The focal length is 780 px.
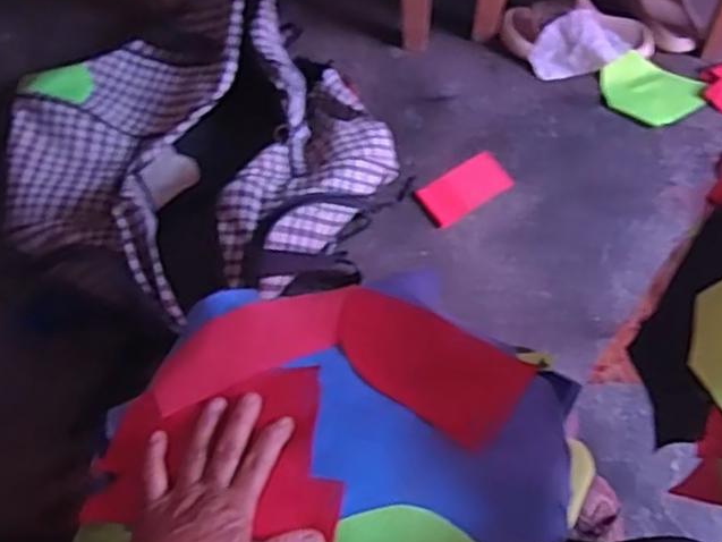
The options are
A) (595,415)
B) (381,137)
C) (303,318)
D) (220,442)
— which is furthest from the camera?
(381,137)

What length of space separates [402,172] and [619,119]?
1.072 feet

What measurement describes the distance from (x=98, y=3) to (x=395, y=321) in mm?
771

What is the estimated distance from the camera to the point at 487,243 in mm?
988

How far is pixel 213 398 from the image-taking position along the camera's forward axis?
0.59 metres

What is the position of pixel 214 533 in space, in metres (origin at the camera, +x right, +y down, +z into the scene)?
(-0.092, 0.166, 0.503)

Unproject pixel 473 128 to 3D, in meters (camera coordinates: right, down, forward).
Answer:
(0.155, -0.197, 1.070)

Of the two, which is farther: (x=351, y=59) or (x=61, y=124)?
(x=351, y=59)

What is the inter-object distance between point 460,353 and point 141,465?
0.24 m

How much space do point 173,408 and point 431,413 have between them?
0.621ft

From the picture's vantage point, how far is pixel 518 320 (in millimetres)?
959

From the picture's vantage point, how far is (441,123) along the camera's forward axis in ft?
3.52

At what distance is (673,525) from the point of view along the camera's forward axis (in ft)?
2.73

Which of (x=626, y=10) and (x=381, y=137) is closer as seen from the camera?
(x=381, y=137)

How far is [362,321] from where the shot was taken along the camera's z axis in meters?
0.61

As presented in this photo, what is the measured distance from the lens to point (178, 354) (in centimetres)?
62.5

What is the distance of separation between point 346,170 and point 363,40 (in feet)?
0.99

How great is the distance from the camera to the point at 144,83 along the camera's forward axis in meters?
1.01

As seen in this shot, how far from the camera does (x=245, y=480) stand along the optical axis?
544 mm

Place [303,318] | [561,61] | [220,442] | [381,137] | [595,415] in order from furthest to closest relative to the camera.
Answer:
[561,61]
[381,137]
[595,415]
[303,318]
[220,442]

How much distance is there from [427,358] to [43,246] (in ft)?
1.69

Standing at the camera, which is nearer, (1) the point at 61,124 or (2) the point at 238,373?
(2) the point at 238,373

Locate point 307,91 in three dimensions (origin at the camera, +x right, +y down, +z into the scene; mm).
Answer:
(-68, -232, 1008)
